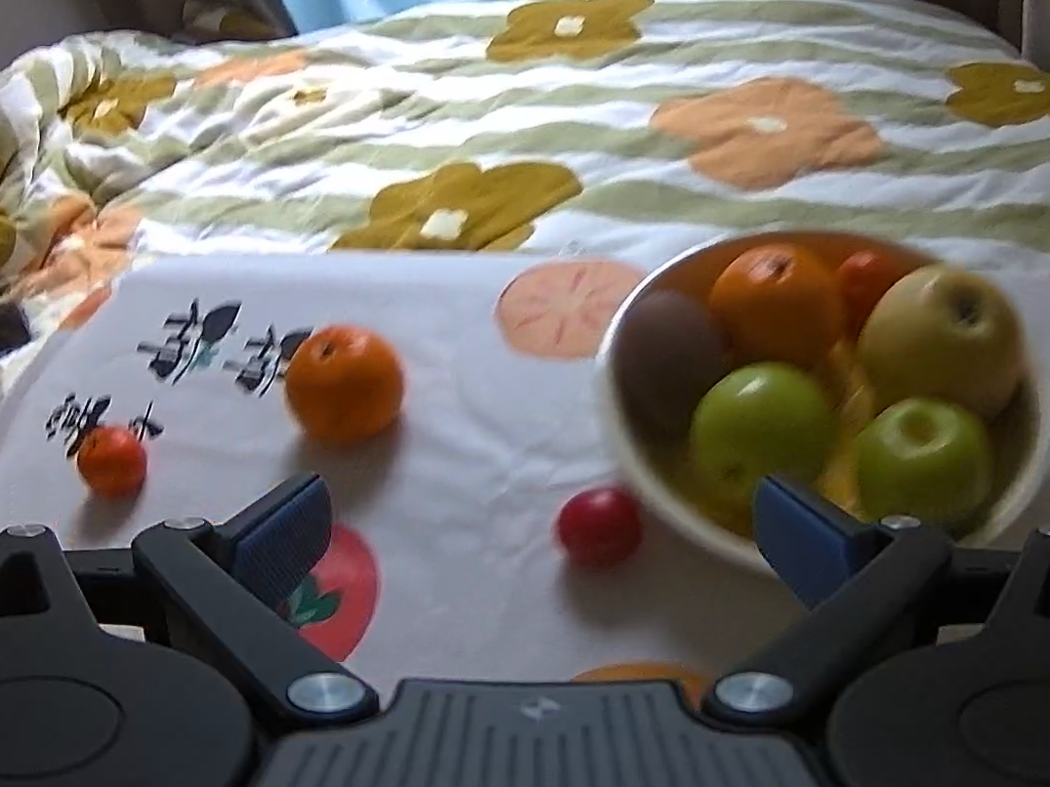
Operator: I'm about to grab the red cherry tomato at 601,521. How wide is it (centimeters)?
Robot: approx. 3.2 centimeters
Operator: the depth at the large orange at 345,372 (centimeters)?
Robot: approx. 32.0 centimeters
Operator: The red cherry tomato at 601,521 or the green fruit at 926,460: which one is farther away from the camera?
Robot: the red cherry tomato
